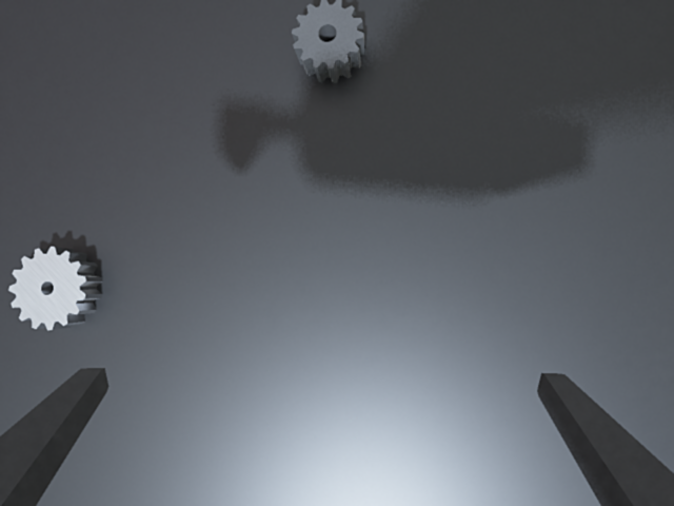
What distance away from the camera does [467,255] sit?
0.22 metres

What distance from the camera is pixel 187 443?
0.23m

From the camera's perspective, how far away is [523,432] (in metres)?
0.21

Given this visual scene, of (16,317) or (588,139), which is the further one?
(16,317)

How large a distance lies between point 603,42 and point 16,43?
30.0 cm

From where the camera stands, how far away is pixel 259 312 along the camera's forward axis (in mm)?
228

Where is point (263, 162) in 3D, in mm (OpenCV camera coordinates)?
(-36, -45, 234)

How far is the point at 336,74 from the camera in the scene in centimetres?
22.6

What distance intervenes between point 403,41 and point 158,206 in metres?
0.15

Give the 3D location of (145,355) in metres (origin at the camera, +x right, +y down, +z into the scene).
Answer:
(-0.095, 0.051, 0.233)

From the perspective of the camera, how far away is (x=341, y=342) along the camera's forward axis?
0.22m

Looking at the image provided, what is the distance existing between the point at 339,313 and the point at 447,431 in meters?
0.07

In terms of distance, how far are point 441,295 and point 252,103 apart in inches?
5.23

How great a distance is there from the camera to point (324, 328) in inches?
8.82

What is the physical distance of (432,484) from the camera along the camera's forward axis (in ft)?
0.70

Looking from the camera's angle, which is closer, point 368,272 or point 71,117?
point 368,272
